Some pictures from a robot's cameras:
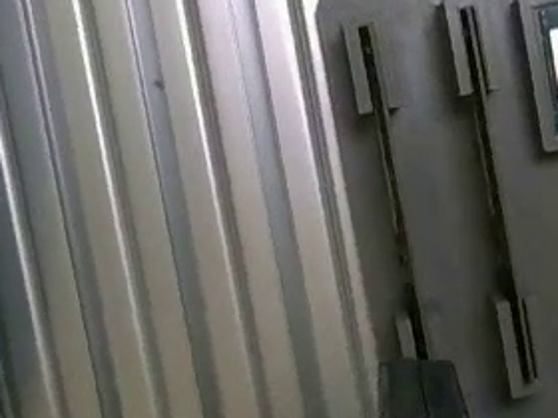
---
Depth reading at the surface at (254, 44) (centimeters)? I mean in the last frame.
31
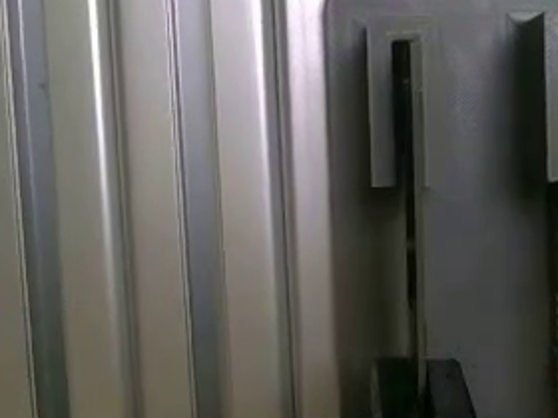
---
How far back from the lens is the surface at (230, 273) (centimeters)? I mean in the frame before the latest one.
31
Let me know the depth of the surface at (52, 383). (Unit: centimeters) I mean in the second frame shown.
20
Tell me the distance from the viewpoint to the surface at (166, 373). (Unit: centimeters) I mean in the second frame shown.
20
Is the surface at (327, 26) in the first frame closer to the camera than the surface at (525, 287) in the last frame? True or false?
False
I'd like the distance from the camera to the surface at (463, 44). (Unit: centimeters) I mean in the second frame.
18
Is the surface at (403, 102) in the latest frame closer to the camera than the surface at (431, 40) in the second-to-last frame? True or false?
True
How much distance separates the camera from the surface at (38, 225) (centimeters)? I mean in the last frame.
20
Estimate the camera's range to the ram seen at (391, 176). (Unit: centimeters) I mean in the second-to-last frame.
30
